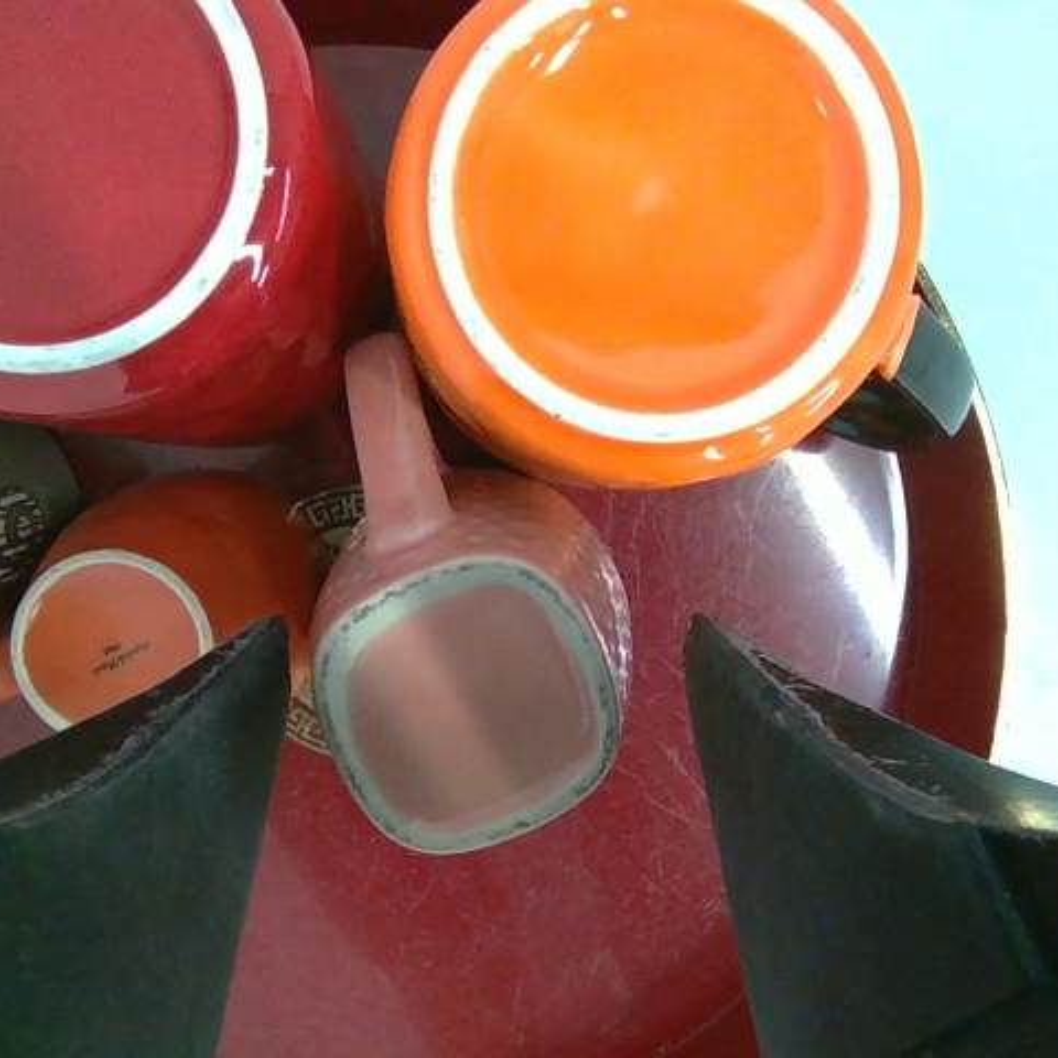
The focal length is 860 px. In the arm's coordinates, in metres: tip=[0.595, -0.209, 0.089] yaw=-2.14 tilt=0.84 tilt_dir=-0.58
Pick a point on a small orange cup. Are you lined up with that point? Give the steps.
Small orange cup: pixel (179, 560)
Where the gripper would land if lowered straight down: (482, 631)
Gap right in the picture ≈ -0.055 m
Gap up in the picture ≈ 0.012 m
Picture right, in the arm's axes = (cos(yaw), sin(yaw)) = (cos(-2.14), sin(-2.14)) = (-0.539, -0.842)
Picture up, in the arm's axes = (-sin(yaw), cos(yaw)) = (0.842, -0.539)
Move = gap right × picture right + gap up × picture up = -0.055 × (-0.539, -0.842) + 0.012 × (0.842, -0.539) = (0.040, 0.040) m
Goal = tip + move = (0.595, -0.209) + (0.040, 0.040) = (0.635, -0.169) m
Length of the move = √(0.040² + 0.040²) = 0.057 m
Lined up (within 0.02 m)? 0.057 ≥ 0.02, so no
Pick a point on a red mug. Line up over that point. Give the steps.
Red mug: pixel (91, 219)
Where the gripper would land if lowered straight down: (482, 631)
Gap right in the picture ≈ -0.054 m
Gap up in the picture ≈ 0.064 m
Picture right, in the arm's axes = (cos(yaw), sin(yaw)) = (cos(-2.14), sin(-2.14)) = (-0.539, -0.842)
Picture up, in the arm's axes = (-sin(yaw), cos(yaw)) = (0.842, -0.539)
Move = gap right × picture right + gap up × picture up = -0.054 × (-0.539, -0.842) + 0.064 × (0.842, -0.539) = (0.083, 0.011) m
Goal = tip + move = (0.595, -0.209) + (0.083, 0.011) = (0.678, -0.198) m
Length of the move = √(0.083² + 0.011²) = 0.084 m
Lined up before the move (within 0.02 m)? 0.084 ≥ 0.02, so no
